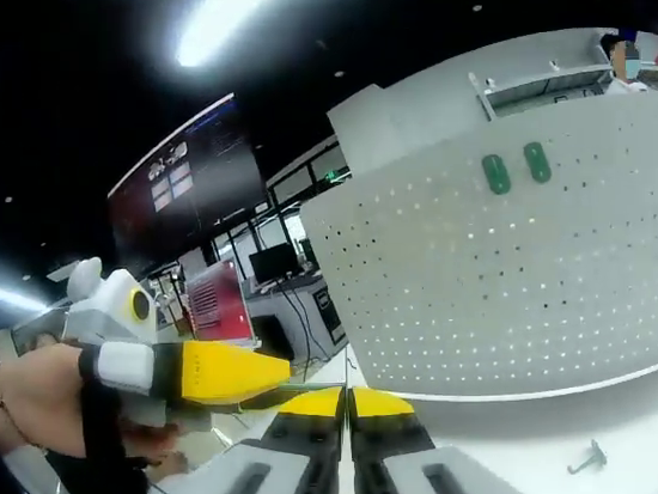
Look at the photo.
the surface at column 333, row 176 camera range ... 3.89 meters
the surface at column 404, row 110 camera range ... 2.45 meters
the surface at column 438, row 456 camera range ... 0.04 meters
